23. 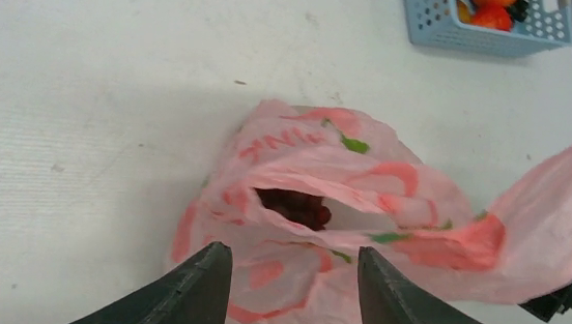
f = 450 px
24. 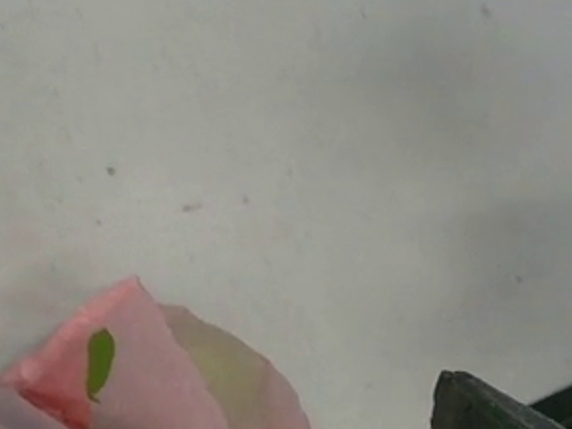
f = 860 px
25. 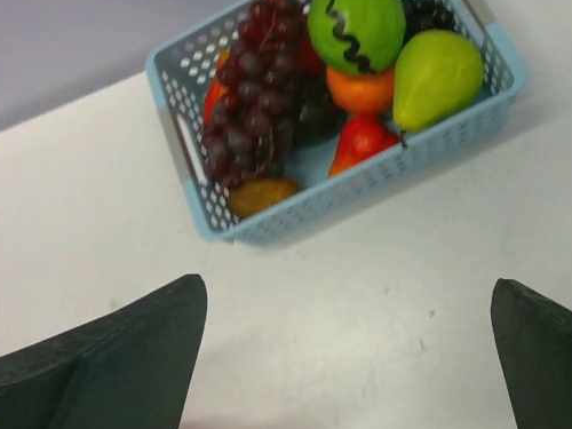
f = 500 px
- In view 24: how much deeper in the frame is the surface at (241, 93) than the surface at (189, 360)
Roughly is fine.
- Just about 19 cm.
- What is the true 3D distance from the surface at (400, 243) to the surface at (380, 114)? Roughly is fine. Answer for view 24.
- Around 9 cm.
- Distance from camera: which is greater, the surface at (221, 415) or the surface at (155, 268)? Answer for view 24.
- The more distant is the surface at (155, 268).
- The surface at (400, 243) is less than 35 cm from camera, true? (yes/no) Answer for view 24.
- no
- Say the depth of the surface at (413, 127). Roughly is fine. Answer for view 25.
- It's 39 cm away.
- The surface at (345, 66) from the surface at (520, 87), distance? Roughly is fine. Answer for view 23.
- Roughly 38 cm.
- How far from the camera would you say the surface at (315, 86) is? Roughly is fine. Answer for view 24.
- Roughly 60 cm.
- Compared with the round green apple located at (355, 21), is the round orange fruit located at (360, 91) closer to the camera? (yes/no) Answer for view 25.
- no
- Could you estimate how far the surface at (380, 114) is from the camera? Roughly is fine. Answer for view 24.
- 64 cm.
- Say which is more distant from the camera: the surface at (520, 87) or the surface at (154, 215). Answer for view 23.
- The surface at (520, 87) is further.
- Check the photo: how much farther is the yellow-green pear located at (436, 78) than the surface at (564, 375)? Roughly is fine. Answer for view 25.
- by 29 cm
